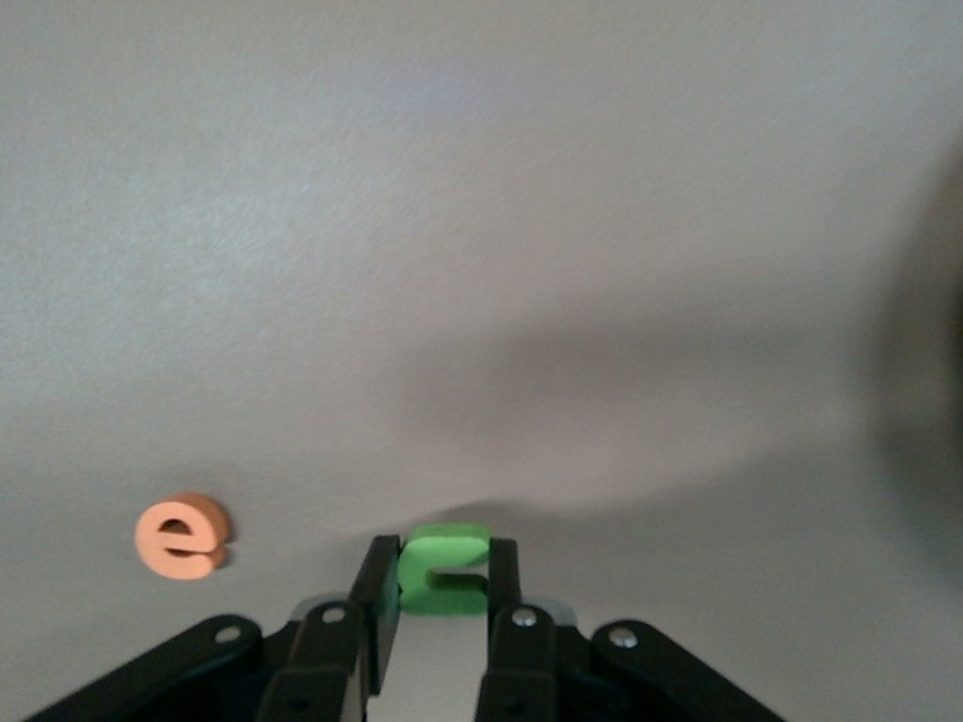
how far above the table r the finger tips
0.018 m
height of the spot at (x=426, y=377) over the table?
0.000 m
